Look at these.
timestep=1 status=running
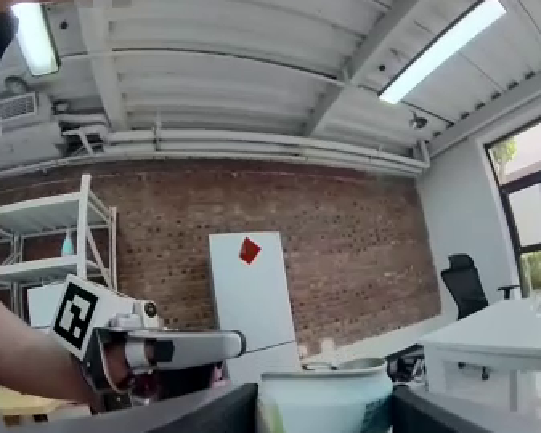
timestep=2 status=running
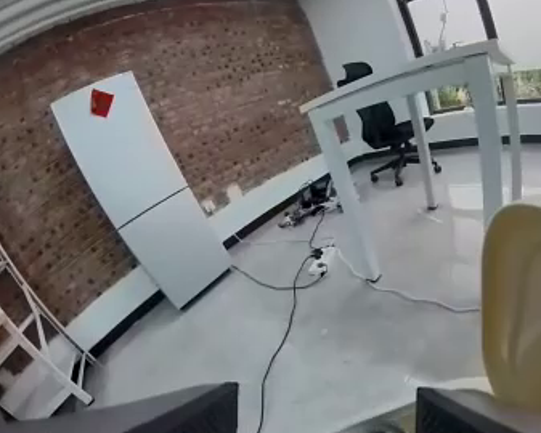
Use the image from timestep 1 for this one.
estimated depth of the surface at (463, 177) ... 259 cm
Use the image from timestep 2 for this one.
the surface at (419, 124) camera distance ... 113 cm
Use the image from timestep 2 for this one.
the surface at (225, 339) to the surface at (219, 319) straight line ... 20 cm
